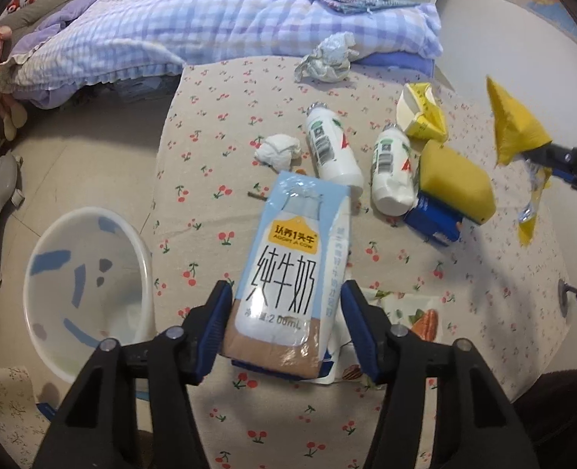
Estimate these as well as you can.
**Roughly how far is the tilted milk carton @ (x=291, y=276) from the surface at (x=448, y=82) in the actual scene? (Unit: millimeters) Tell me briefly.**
The distance is about 1822 mm.

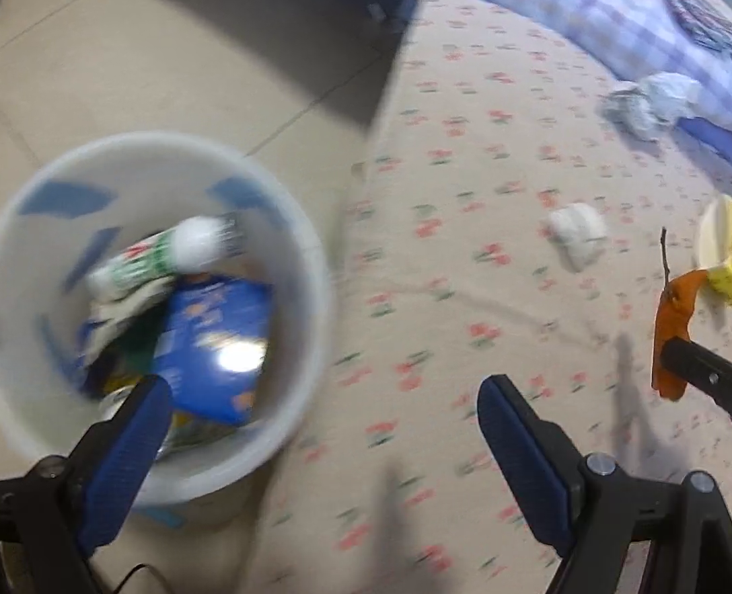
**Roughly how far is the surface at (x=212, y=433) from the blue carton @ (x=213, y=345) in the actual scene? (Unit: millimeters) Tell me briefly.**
The distance is about 53 mm.

